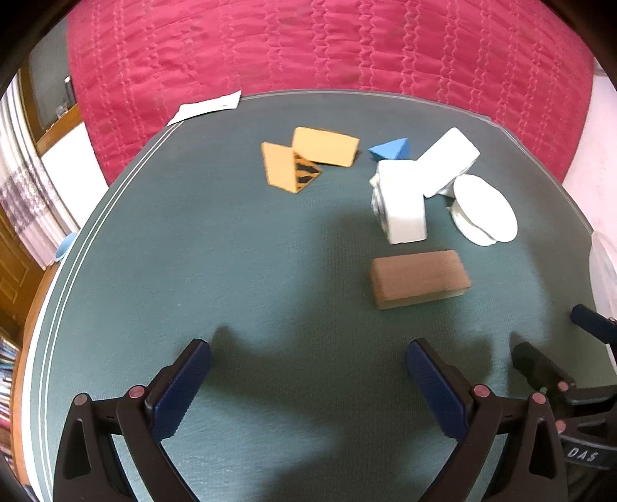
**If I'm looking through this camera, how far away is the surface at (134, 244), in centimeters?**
Maybe 16.3 cm.

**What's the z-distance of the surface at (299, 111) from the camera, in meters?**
0.316 m or so.

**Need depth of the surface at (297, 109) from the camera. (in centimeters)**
It's about 32.0 cm away.

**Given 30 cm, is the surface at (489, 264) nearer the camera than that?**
Yes.

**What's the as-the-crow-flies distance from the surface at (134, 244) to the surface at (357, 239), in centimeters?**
It's about 18.3 cm.

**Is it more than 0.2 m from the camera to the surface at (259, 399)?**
No.

